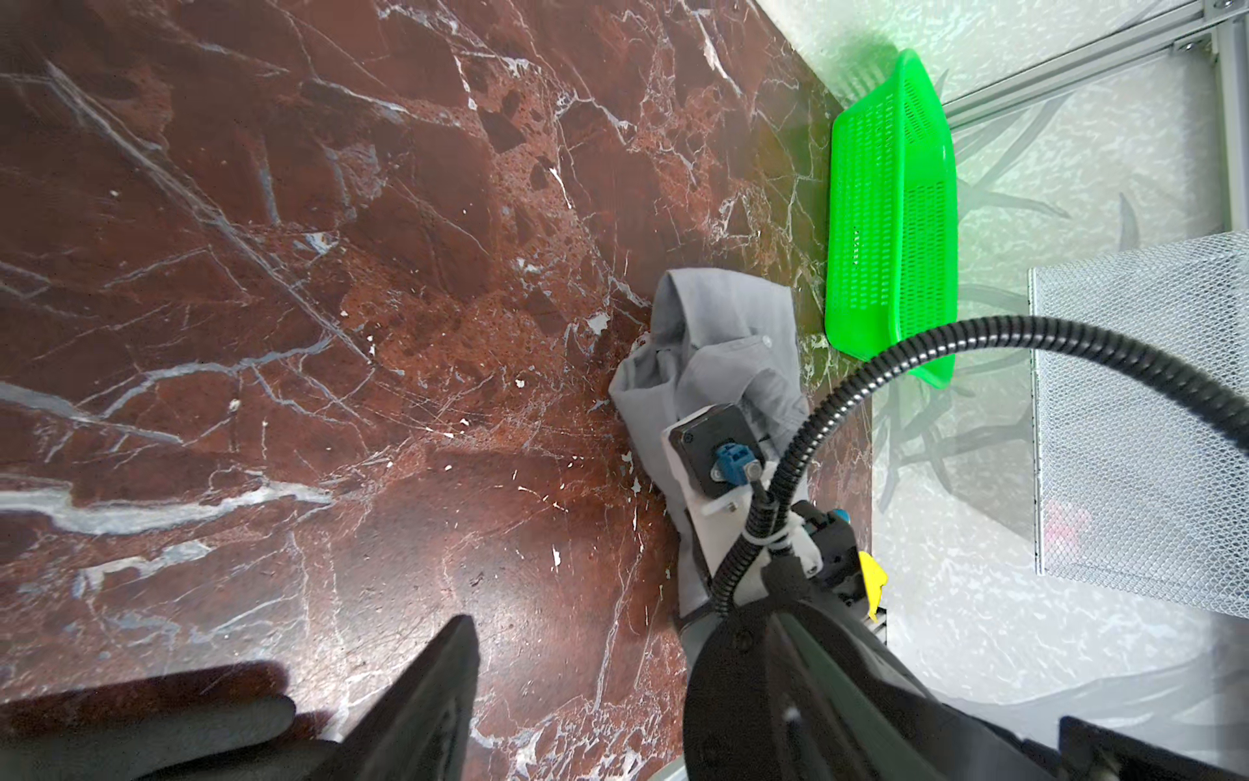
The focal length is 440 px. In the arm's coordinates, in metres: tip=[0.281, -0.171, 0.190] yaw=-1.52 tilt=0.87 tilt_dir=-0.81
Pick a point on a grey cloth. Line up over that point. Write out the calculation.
Grey cloth: pixel (717, 353)
Where the gripper would land: (381, 510)
Gap right in the image ~ 0.185 m
Gap up in the image ~ 0.085 m
Image right, in the arm's axes = (cos(yaw), sin(yaw)) = (cos(-1.52), sin(-1.52)) = (0.051, -0.999)
Image up, in the arm's axes = (-sin(yaw), cos(yaw)) = (0.999, 0.051)
Move = gap right * image right + gap up * image up = 0.185 * (0.051, -0.999) + 0.085 * (0.999, 0.051) = (0.094, -0.180) m
Goal = tip + move = (0.281, -0.171) + (0.094, -0.180) = (0.375, -0.351) m
Distance to move = sqrt(0.094**2 + (-0.180)**2) = 0.203 m
Already lined up (within 0.02 m)? 0.203 >= 0.02, so no
